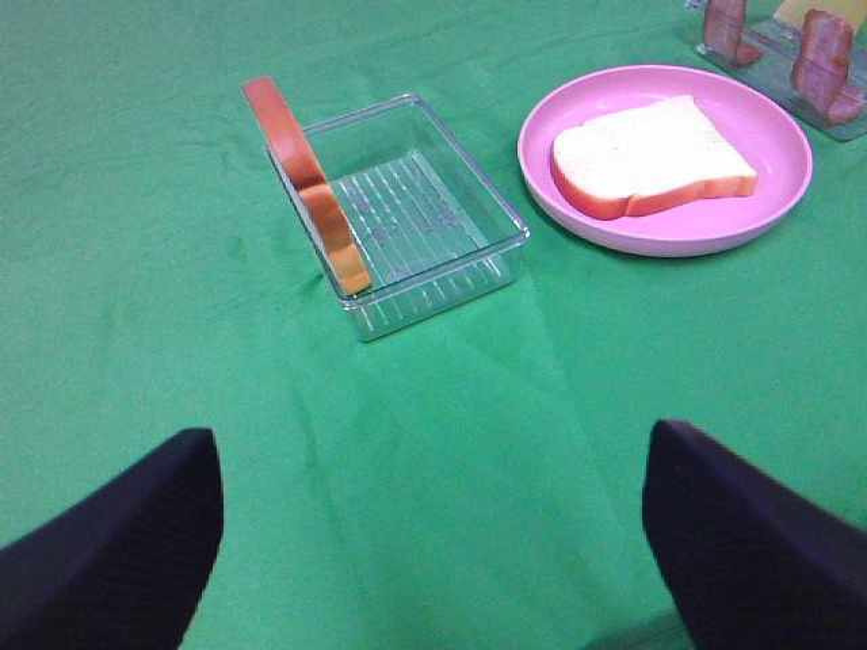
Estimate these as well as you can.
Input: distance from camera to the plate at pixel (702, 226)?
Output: Around 48.5 centimetres.
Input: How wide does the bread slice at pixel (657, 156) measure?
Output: About 13.4 centimetres, judging by the image.
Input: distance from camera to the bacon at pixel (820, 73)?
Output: The camera is 52.7 centimetres from the bacon at pixel (820, 73).
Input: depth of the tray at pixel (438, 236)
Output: It's about 50.5 centimetres away.
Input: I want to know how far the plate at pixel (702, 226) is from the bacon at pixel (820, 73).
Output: About 16.9 centimetres apart.
